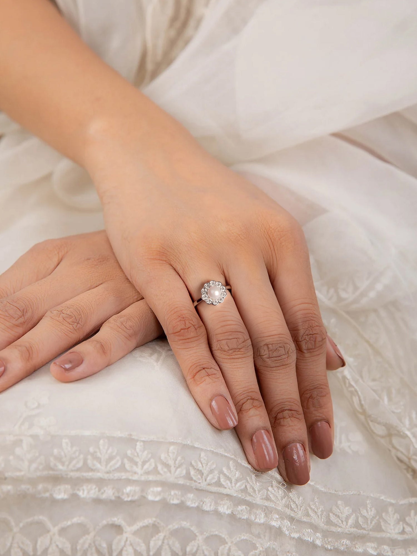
<question>Estimate the distance between the camera and the spot at (x=282, y=448).</question>
<answer>24.8 centimeters.</answer>
<question>How far does the camera sit from the spot at (x=121, y=210)?</question>
<answer>28.5 centimeters.</answer>
<question>Looking at this photo, what's the depth of the silver ring?</question>
<answer>26.2 centimeters.</answer>
<question>From this vantage point, how far off is the spot at (x=369, y=3)?</question>
<answer>28.5 centimeters.</answer>
